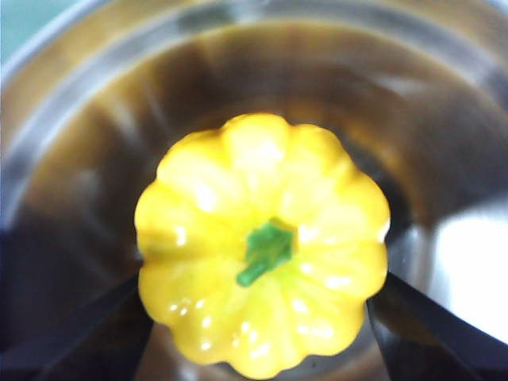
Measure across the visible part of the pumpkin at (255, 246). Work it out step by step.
True span ≈ 6.4 cm
Endpoints: (138, 246), (385, 246)
Apparent span = 385 - 138 = 247 px
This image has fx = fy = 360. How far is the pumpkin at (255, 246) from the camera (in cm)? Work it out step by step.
Depth = focal length · true span / apparent span = 360 · 6.4 / 247 = 9.3 cm
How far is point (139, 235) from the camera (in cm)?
9.2
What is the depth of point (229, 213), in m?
0.092
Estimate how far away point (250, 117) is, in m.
0.097
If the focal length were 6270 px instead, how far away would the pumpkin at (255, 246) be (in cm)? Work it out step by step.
Depth = focal length · true span / apparent span = 6270 · 6.4 / 247 = 162.5 cm
